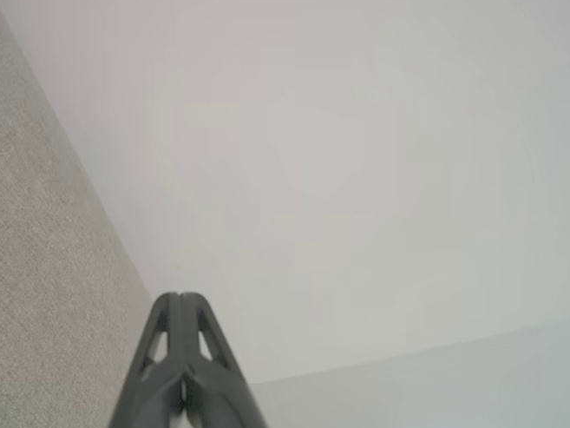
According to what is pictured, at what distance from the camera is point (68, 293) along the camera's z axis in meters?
0.275

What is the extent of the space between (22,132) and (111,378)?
200 mm

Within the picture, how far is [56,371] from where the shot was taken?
0.760 ft

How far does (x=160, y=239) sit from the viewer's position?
63.8 cm

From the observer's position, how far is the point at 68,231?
0.306 m

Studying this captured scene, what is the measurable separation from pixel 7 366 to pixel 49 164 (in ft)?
0.584

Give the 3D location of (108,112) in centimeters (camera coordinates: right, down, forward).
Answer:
(-22.6, -13.4, 52.2)

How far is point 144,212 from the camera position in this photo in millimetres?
612

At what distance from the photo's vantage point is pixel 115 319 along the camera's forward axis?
340 mm

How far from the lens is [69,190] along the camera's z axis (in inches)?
13.29

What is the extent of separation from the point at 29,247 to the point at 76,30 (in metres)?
0.334

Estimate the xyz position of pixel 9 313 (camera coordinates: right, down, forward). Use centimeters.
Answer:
(-15.0, 5.5, 20.5)

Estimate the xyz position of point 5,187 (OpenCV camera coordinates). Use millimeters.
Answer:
(-175, -18, 239)

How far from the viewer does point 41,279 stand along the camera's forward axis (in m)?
0.245

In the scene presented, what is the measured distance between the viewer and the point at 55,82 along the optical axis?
49.1 cm
